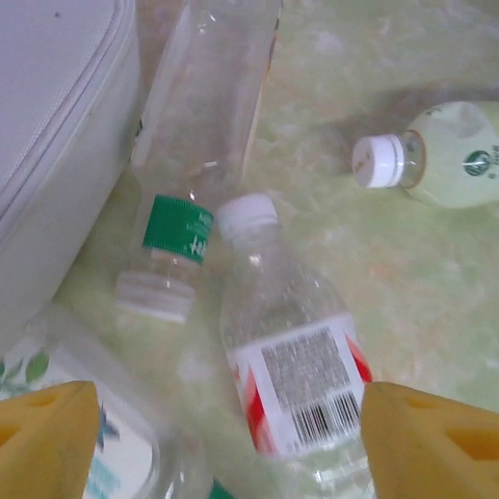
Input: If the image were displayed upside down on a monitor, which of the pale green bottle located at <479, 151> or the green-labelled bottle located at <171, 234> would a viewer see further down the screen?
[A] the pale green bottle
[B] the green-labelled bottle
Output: A
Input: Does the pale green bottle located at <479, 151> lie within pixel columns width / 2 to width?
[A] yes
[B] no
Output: A
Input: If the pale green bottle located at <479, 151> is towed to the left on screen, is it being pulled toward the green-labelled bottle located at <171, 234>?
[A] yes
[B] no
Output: A
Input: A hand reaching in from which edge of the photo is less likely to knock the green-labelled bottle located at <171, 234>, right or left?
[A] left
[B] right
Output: B
